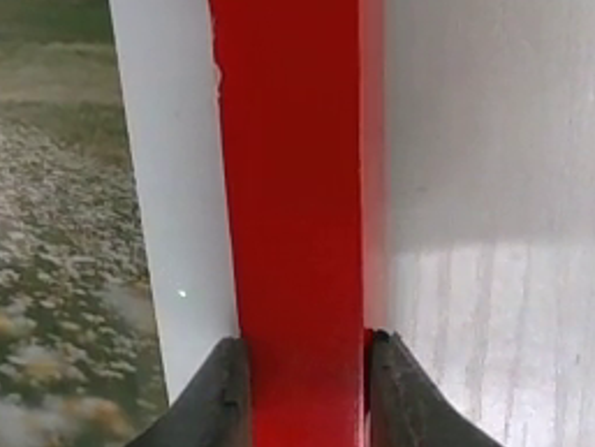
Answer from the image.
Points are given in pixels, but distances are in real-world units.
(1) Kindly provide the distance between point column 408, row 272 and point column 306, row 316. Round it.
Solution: About 4 centimeters apart.
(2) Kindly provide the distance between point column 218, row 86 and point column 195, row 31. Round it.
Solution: About 4 centimeters apart.
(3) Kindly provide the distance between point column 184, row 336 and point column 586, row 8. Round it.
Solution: About 10 centimeters apart.
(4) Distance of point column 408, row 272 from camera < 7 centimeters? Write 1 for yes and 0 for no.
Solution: 0
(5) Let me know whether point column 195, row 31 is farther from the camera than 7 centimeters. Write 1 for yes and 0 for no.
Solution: 1
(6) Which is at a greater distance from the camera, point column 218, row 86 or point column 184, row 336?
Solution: I'd go with point column 184, row 336.
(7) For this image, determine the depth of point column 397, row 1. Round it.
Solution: Roughly 14 centimeters from the viewpoint.
